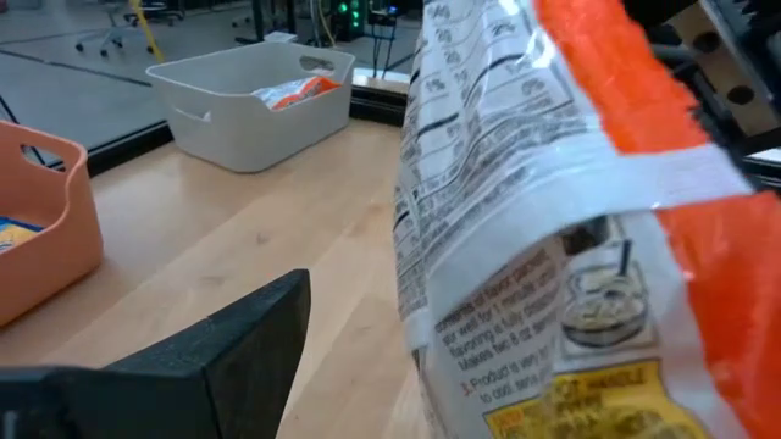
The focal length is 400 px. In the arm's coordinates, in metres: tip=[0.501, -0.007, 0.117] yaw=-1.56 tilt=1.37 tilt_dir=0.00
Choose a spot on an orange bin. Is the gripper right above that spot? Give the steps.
Orange bin: at (46, 200)
Spot straight below the gripper: (429, 291)
Offset right in the picture ≈ -0.260 m
Offset up in the picture ≈ 0.169 m
Picture right, in the arm's axes = (cos(yaw), sin(yaw)) = (cos(-1.56), sin(-1.56)) = (0.011, -1.000)
Picture up, in the arm's axes = (-sin(yaw), cos(yaw)) = (1.000, 0.011)
Move = offset right × picture right + offset up × picture up = -0.260 × (0.011, -1.000) + 0.169 × (1.000, 0.011) = (0.166, 0.262) m
Target = tip + move = (0.501, -0.007) + (0.166, 0.262) = (0.667, 0.255) m
Distance to move = √(0.166² + 0.262²) = 0.310 m
Lined up (within 0.02 m)? 0.310 ≥ 0.02, so no
